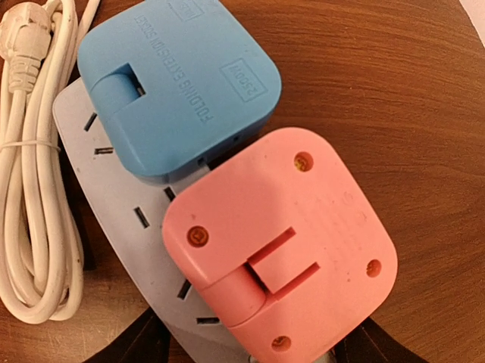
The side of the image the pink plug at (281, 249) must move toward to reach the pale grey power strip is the left.
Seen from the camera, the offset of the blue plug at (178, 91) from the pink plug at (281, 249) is 0.03 metres to the left, 0.04 metres up and 0.01 metres forward.
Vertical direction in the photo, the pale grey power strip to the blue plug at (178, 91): up.
